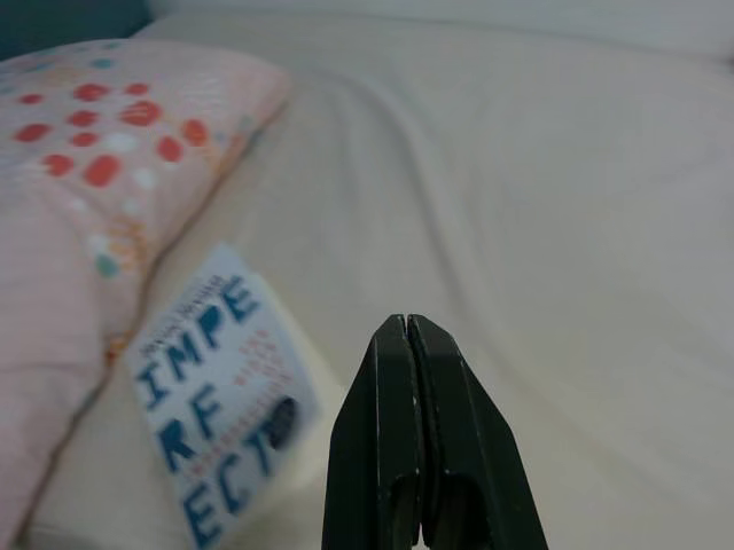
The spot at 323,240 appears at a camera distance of 20 inches.
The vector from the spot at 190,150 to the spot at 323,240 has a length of 7 inches.
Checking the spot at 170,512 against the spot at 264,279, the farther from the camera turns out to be the spot at 264,279.
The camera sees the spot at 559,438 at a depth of 14 inches.
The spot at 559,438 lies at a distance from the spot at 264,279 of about 12 inches.
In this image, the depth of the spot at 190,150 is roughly 20 inches.
